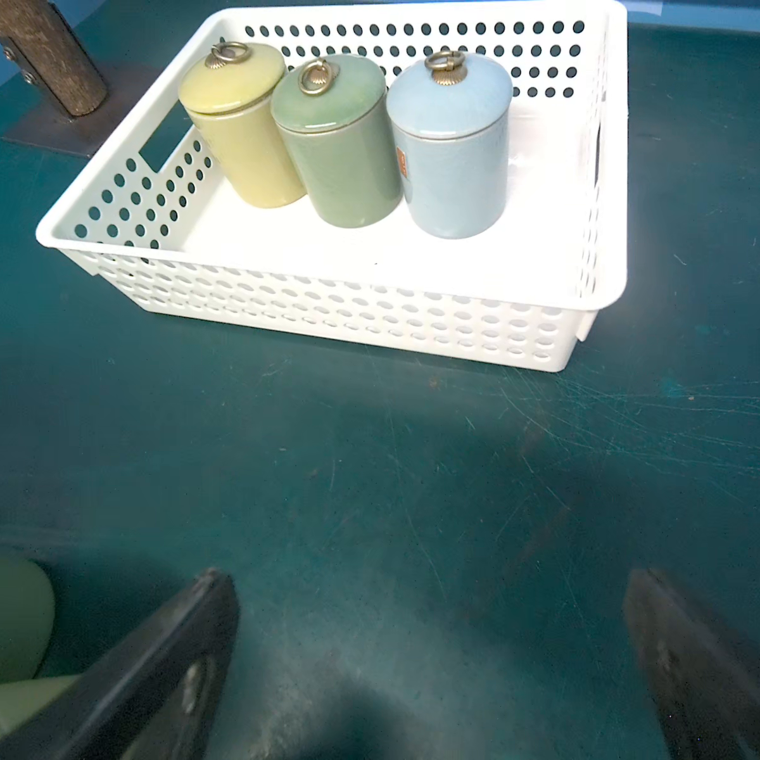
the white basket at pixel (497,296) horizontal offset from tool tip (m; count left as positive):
-0.04
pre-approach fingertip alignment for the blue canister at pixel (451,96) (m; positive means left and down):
-0.02, -0.11
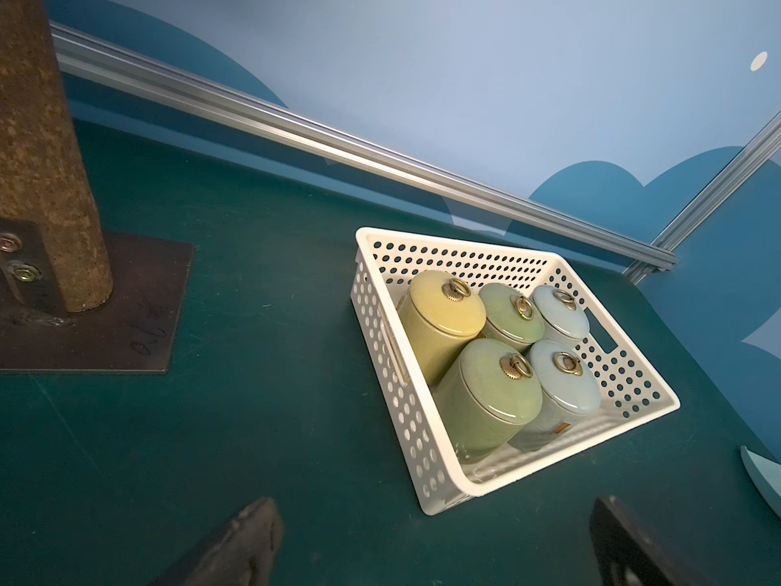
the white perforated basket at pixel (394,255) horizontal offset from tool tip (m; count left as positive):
0.05
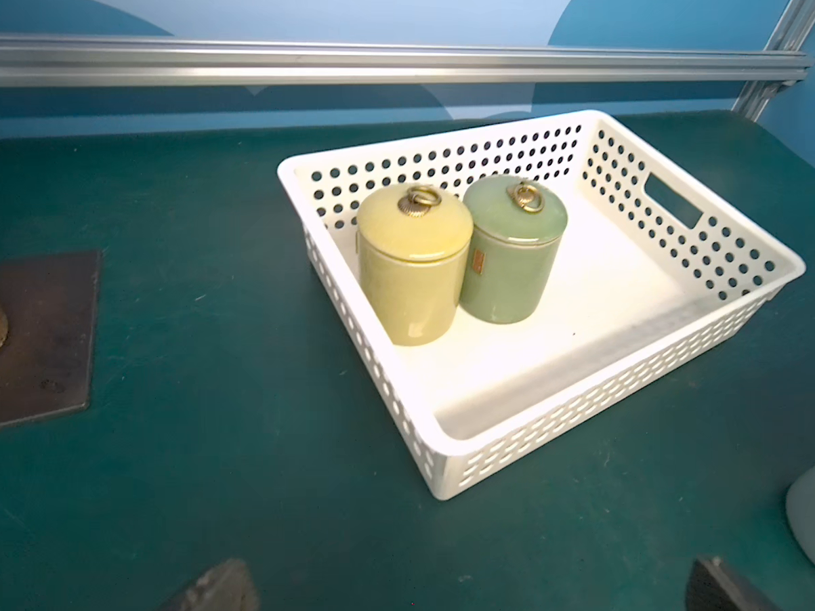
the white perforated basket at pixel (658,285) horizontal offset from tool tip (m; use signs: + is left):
-0.17
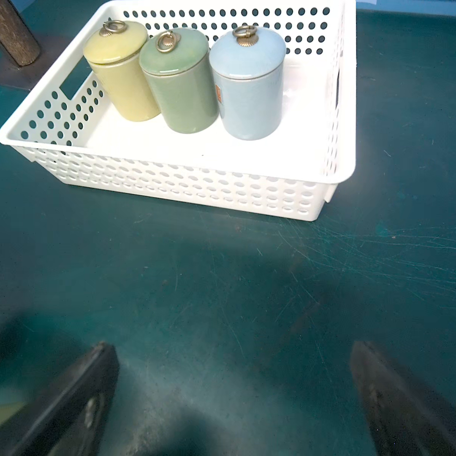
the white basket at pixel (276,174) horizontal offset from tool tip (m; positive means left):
-0.04
